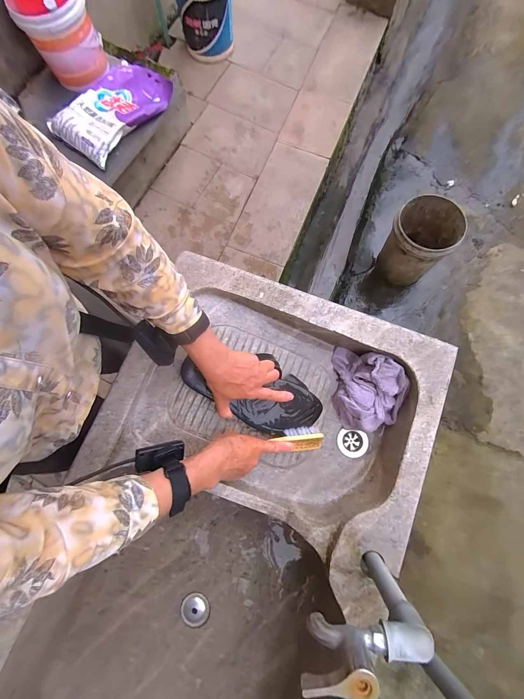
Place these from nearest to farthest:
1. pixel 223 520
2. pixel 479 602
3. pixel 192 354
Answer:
pixel 192 354 → pixel 223 520 → pixel 479 602

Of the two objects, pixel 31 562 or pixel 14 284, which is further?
pixel 31 562

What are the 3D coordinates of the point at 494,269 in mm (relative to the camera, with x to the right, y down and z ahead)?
(1418, -486, 1803)

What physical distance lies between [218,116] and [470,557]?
99.24 inches

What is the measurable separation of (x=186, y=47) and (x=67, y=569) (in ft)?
7.600

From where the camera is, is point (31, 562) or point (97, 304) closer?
point (31, 562)

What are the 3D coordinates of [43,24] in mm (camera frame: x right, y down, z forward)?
(-750, -1117, 1017)

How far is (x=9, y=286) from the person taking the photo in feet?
0.698

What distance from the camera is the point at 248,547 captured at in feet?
2.139

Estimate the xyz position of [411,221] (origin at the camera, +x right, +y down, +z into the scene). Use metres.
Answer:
(0.851, -0.726, 1.684)

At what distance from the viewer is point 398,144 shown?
2.085 metres

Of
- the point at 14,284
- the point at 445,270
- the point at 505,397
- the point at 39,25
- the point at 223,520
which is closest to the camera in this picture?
the point at 14,284

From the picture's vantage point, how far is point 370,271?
1738 millimetres

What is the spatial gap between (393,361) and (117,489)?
1.540 feet

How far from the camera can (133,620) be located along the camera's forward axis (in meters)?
0.617

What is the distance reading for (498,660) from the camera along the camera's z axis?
129.5 cm

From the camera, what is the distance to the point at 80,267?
320 millimetres

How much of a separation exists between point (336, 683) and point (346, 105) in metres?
2.183

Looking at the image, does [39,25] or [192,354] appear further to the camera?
[39,25]

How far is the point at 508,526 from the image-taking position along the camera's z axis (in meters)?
1.376

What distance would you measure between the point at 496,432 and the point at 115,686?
1.768 m

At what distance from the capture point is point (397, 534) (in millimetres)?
462

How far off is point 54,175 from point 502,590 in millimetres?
2090
